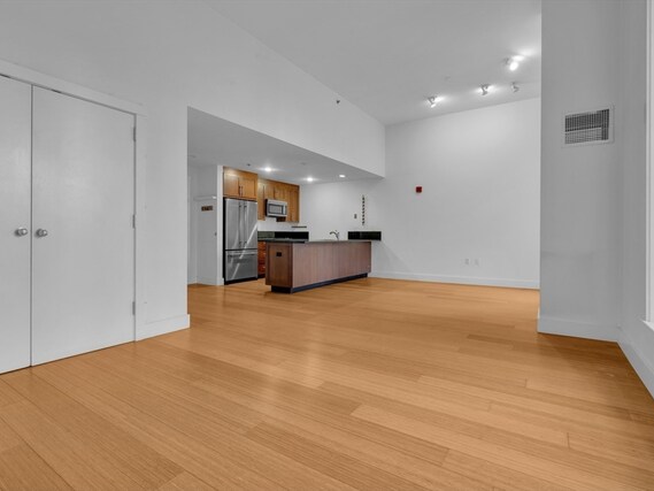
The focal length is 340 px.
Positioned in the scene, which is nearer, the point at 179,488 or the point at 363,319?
the point at 179,488

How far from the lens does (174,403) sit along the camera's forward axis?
176cm

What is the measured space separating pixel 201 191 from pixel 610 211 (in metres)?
6.08

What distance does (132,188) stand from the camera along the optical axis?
2.83 meters

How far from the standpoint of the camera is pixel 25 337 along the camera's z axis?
2253 millimetres

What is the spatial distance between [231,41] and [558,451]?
4.37 meters

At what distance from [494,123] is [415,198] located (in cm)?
198

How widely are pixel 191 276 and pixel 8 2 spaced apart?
4.94m

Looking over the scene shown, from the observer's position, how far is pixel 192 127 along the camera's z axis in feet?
12.7

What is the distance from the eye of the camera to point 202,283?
6.50 m

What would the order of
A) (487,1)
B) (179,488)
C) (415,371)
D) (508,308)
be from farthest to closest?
(508,308)
(487,1)
(415,371)
(179,488)

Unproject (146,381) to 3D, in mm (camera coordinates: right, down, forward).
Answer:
(-1085, 816, 2041)

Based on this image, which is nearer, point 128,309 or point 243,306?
point 128,309

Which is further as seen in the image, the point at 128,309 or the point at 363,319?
the point at 363,319

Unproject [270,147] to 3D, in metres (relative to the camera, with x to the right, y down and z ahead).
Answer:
(-0.80, -1.40, 4.83)

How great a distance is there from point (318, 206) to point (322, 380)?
663cm

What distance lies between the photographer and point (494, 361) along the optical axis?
2.38 metres

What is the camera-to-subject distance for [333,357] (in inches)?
97.6

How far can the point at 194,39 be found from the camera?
3321mm

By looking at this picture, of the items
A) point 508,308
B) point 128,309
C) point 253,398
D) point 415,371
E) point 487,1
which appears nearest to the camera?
point 253,398

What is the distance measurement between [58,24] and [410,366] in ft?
11.2

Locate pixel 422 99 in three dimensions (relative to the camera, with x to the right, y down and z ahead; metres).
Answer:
(1.68, -2.57, 5.91)

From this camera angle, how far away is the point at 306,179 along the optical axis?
785 cm
